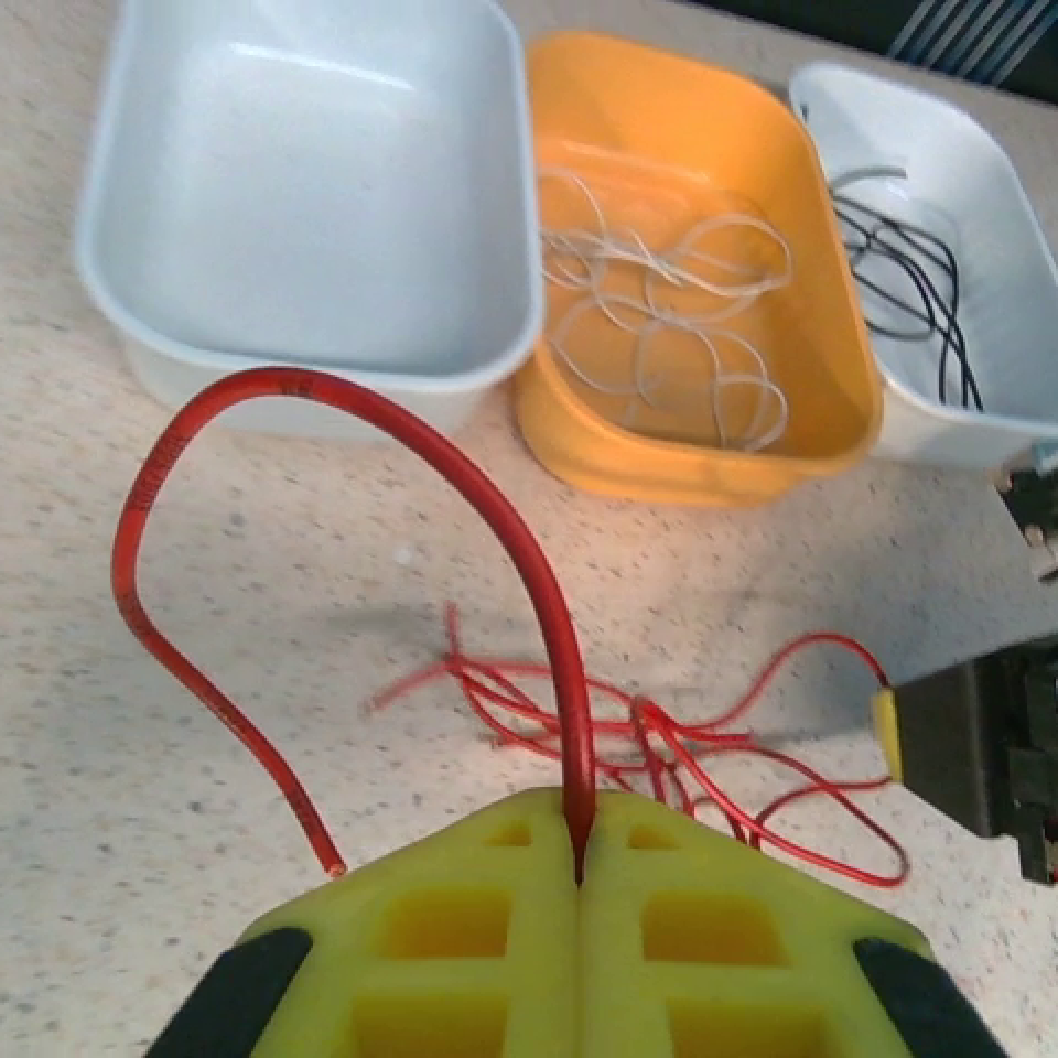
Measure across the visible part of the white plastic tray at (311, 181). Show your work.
Physical size ≈ 16.6 cm
Edges: (80, 214), (536, 214)
Apparent size = 536 - 80 = 456 px
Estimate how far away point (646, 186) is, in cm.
48.3
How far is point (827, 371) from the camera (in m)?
0.411
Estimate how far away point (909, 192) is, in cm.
55.7
